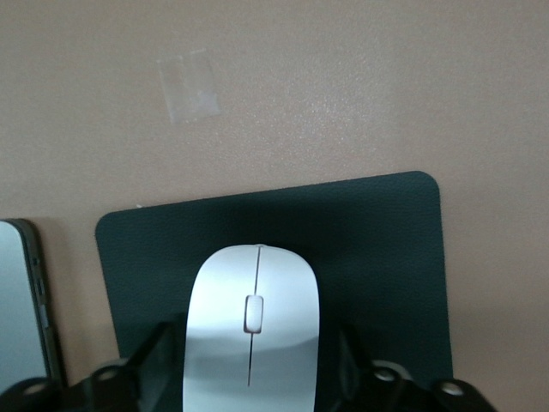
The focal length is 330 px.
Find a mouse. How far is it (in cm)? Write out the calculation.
Location: (250, 360)
Edges: (186, 328), (318, 328)
Size in pixels = 318 − 186 = 132 px
Actual size ≈ 5.6 cm
Depth = focal length × actual size / size in pixels = 330 × 5.6 / 132 = 14.0 cm
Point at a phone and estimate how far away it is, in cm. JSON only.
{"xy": [29, 343], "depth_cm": 15.4}
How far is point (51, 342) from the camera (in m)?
0.159
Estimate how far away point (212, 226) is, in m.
0.155
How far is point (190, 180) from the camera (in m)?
0.154
